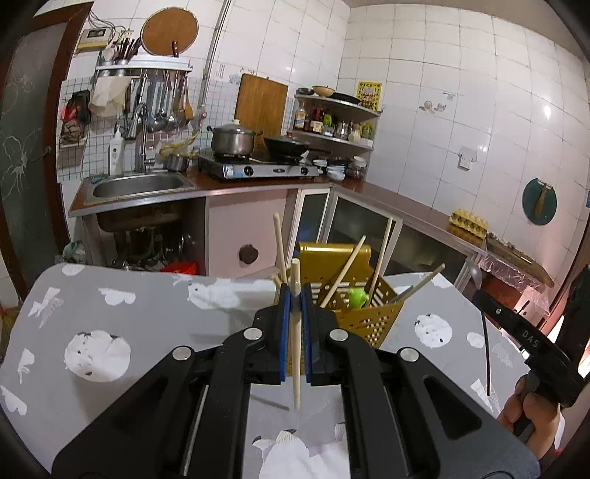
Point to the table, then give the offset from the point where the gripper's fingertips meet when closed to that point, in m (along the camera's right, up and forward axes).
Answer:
(129,313), offset (-0.270, -0.093, 0.153)

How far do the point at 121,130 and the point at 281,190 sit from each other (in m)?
1.029

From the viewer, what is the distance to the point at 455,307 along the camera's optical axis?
1.494 ft

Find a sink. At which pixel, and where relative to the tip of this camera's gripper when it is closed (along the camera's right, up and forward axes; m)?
(140, 185), offset (-0.716, 0.265, 0.735)

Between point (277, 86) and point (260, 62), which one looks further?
point (277, 86)

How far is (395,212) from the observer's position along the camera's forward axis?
1.255 m

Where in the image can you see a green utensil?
[356,295]

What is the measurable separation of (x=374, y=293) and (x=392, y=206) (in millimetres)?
1119

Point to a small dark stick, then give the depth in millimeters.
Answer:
[267,401], 227 millimeters

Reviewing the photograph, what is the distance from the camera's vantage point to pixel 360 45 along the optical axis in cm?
159.2

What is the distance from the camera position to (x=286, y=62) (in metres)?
1.436

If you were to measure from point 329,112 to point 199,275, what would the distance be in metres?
1.645

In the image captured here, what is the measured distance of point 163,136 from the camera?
1.093 m

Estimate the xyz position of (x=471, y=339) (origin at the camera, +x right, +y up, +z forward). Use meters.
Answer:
(0.393, -0.233, 0.351)

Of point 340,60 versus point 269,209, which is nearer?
point 269,209

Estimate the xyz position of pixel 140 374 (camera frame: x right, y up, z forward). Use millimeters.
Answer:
(-200, -182, 203)

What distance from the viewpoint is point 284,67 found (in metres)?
1.457

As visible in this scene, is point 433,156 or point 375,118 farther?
point 375,118

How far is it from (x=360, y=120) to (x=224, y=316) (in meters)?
1.973

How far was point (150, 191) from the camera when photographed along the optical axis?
2.526ft

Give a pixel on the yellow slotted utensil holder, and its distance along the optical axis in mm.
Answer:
(369, 320), 251 mm

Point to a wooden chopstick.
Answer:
[295,332]

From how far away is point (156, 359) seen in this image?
0.233 m
